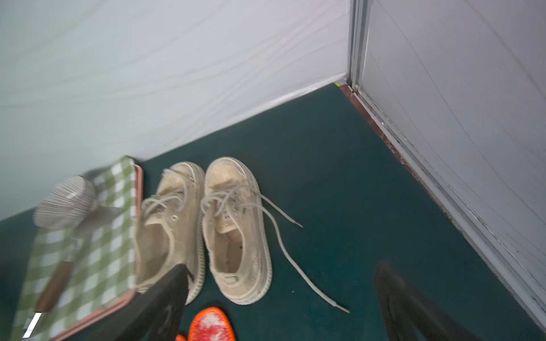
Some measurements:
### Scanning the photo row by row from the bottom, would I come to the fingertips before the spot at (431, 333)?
no

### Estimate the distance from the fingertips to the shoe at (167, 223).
285 mm

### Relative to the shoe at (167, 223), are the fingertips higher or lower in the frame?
lower

